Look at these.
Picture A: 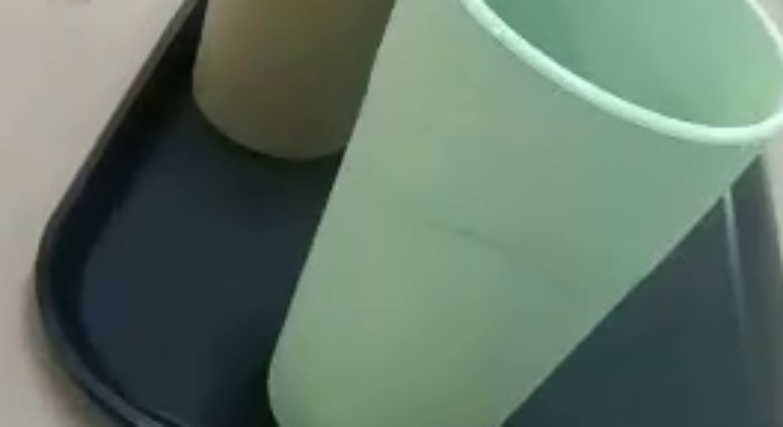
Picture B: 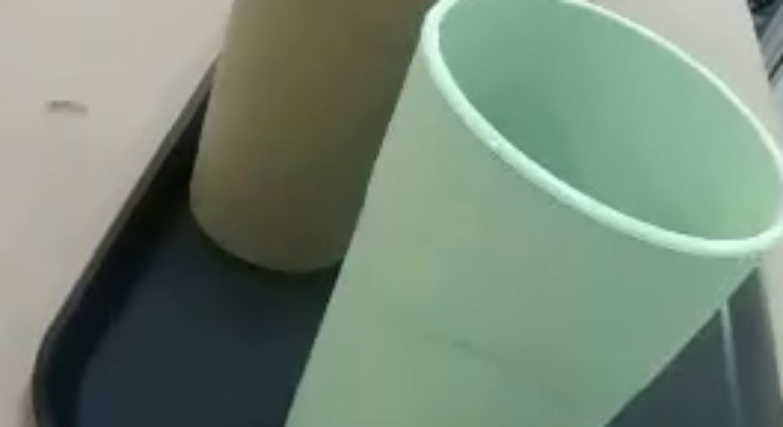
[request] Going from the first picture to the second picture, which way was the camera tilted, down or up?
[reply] Up.
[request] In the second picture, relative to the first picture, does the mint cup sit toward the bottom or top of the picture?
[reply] Bottom.
